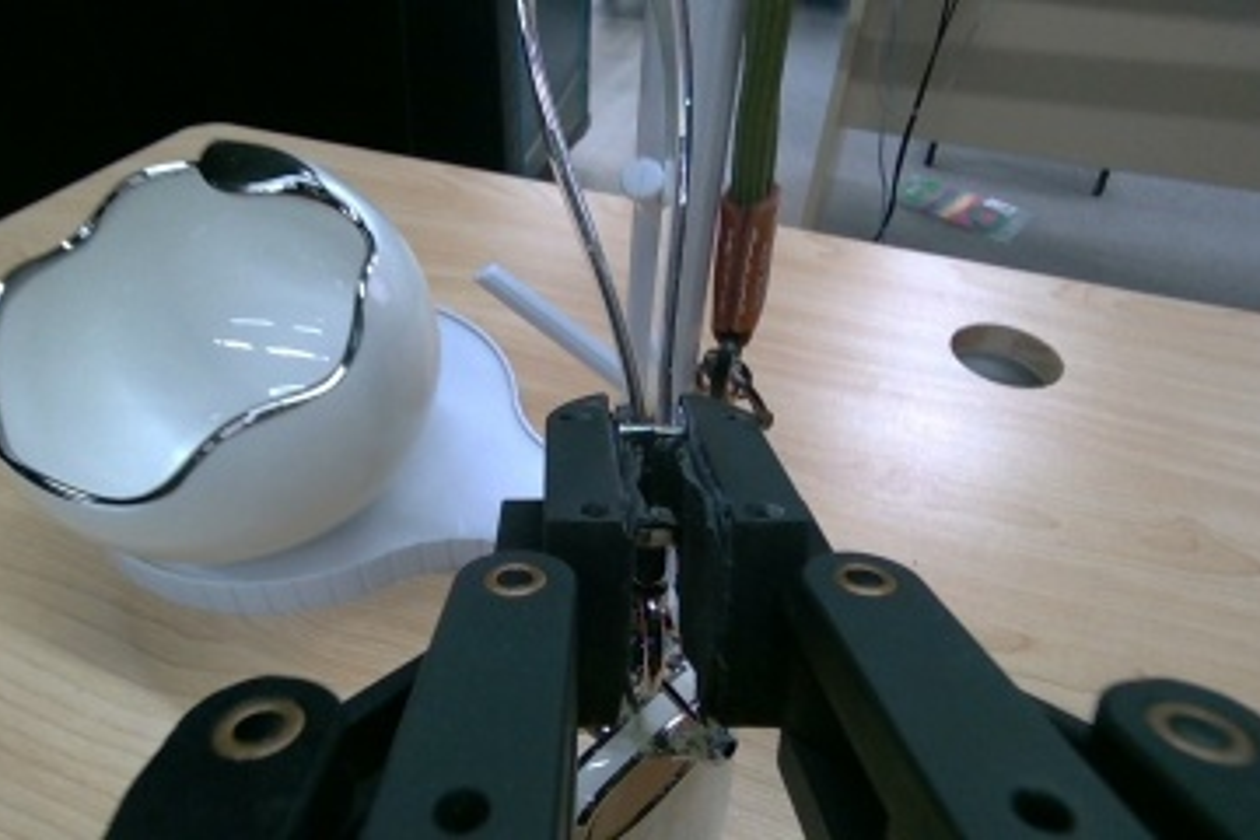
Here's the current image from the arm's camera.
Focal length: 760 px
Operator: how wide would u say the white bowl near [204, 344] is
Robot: 119 millimeters.
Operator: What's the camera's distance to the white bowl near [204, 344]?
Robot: 274 millimeters.
